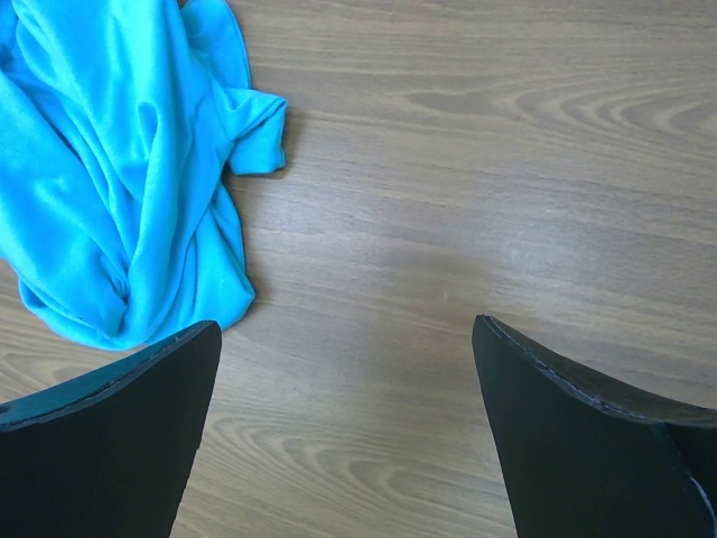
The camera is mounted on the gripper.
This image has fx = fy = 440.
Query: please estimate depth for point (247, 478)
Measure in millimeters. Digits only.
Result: 267
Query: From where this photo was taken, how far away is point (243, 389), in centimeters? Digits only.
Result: 26.7
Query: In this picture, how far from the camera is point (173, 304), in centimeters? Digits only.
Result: 25.4
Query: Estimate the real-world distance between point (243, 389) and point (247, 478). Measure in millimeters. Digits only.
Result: 54
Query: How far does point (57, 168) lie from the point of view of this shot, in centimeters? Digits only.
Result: 22.5
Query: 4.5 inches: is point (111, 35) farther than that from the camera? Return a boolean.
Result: True
